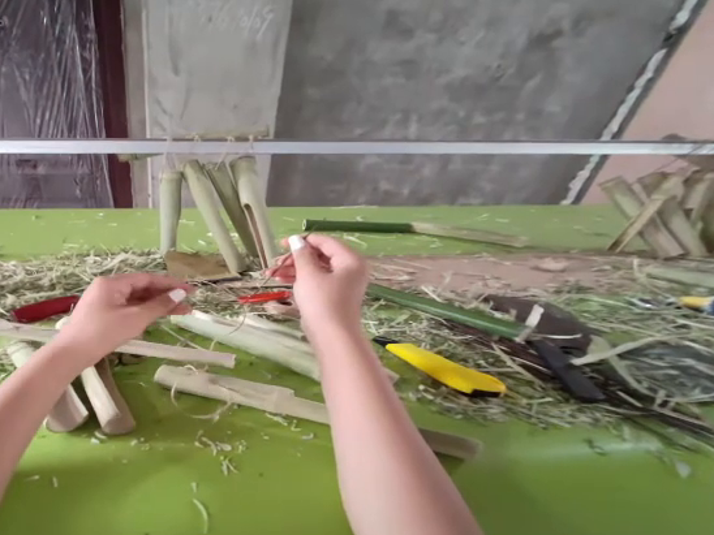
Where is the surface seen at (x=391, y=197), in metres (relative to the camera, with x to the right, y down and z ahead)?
(0.171, -0.557, 2.928)

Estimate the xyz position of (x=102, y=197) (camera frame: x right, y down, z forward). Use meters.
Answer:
(-1.210, -0.500, 1.866)

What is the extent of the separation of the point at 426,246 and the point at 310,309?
79.1 centimetres

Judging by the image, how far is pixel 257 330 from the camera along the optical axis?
44.1 cm

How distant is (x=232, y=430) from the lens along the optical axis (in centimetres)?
31.0

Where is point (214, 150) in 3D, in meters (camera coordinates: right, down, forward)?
(-0.224, -0.256, 0.684)

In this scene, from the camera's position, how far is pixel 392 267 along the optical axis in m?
0.900

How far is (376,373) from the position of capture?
31.3 centimetres

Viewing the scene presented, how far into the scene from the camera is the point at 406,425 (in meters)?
0.296

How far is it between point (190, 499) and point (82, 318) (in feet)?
0.605

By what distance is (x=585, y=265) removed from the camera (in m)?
1.083

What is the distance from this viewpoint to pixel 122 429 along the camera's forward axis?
0.895 ft

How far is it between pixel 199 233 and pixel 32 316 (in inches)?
22.14

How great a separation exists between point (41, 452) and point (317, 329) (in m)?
0.247

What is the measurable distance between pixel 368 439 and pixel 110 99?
7.040ft

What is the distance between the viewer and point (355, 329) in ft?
1.090

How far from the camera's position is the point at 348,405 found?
30.1cm
